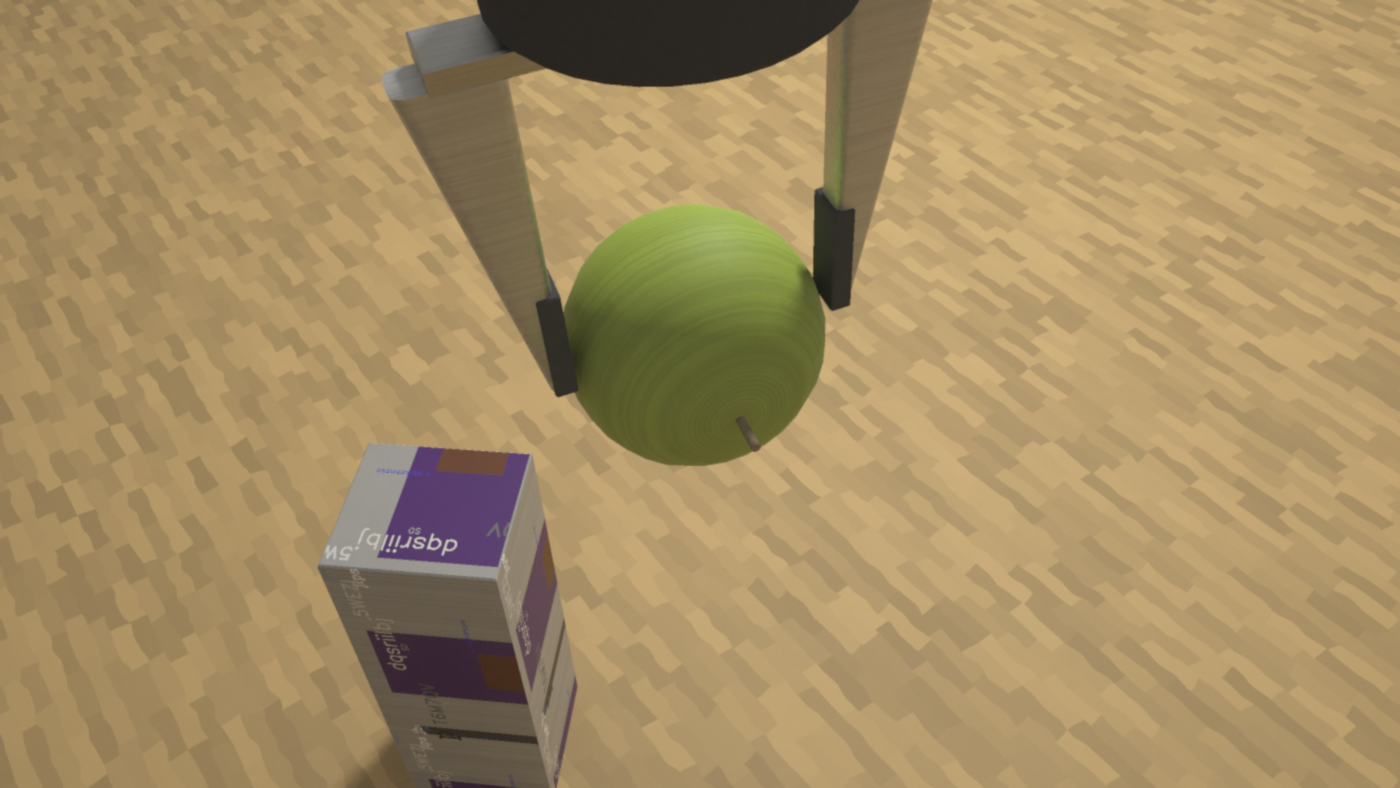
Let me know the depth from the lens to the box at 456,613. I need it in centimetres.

45.9

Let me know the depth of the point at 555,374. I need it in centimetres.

28.3

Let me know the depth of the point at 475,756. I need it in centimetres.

54.9

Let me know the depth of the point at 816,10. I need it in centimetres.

20.4

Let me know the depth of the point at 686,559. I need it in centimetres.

67.7

